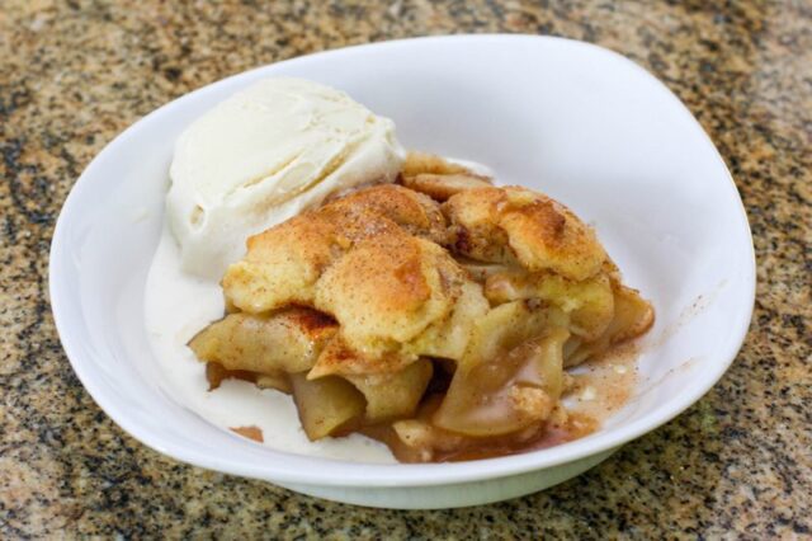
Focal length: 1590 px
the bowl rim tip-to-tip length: 14.4 cm
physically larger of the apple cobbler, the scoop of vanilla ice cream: the apple cobbler
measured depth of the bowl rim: 33.1 cm
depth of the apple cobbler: 36.0 cm
